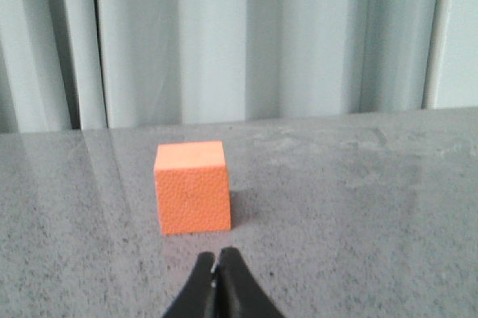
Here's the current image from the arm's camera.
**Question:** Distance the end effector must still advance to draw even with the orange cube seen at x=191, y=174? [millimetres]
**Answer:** 196

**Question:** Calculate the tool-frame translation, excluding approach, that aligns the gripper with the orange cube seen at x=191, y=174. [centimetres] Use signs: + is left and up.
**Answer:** 2.4, -4.2

